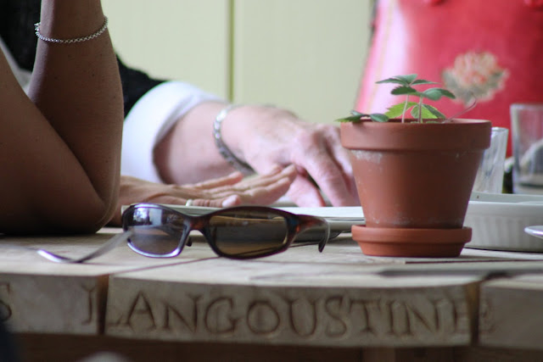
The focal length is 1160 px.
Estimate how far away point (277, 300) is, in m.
0.734
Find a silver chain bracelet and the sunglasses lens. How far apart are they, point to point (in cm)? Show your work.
Silver chain bracelet: pixel (73, 39), depth ≈ 96.2 cm
Sunglasses lens: pixel (248, 232), depth ≈ 85.6 cm
Offset across the image ≈ 21.5 cm
Depth offset = 96.2 - 85.6 = 10.6 cm
Distance = sqrt(offset across the image^2 + depth offset^2) = sqrt(21.5^2 + 10.6^2) = 24.0 cm
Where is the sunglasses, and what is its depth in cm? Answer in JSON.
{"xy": [221, 231], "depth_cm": 85.9}
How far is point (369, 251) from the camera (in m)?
0.879
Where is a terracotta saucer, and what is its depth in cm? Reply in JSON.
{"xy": [411, 242], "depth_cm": 86.2}
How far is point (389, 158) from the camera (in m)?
0.866
